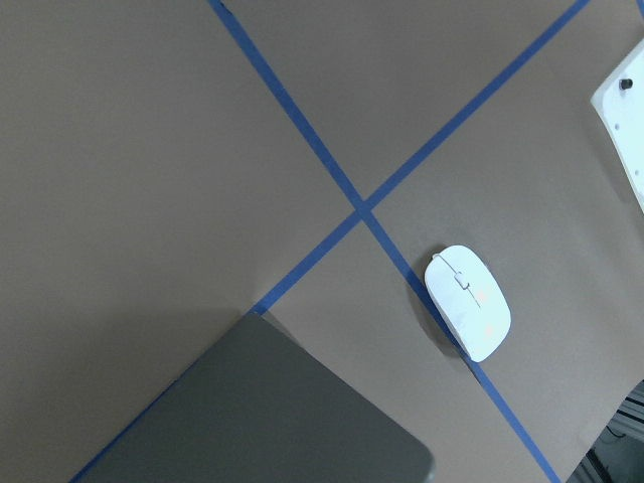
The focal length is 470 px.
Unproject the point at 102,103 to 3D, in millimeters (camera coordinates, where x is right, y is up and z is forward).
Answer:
(-136, 87, 288)

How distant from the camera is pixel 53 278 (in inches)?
11.23

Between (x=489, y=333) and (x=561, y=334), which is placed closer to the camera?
(x=489, y=333)

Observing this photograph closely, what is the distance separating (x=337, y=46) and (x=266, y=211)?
0.447ft

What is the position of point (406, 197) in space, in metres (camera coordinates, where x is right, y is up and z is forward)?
(0.070, 0.038, 0.389)

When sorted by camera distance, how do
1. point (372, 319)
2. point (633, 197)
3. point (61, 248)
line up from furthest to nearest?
point (633, 197), point (372, 319), point (61, 248)

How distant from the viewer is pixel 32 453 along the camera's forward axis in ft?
0.945

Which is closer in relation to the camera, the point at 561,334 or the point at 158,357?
the point at 158,357

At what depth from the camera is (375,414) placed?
0.598 ft

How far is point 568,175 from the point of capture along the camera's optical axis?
466 mm

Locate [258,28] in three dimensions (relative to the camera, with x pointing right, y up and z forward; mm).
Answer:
(-44, 150, 325)

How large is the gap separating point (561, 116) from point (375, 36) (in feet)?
0.711

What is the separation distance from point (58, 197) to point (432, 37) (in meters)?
0.307

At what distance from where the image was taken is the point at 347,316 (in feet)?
1.231

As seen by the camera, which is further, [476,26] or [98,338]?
[476,26]

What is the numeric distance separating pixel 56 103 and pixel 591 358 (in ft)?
1.775

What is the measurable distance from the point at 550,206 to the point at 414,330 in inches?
7.55

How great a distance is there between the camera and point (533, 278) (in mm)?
457

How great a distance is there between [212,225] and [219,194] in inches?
0.87

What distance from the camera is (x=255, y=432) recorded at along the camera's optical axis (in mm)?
218

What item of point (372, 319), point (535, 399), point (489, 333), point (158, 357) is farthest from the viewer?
point (535, 399)

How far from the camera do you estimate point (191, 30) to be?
0.307 meters

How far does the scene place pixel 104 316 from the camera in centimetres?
29.9
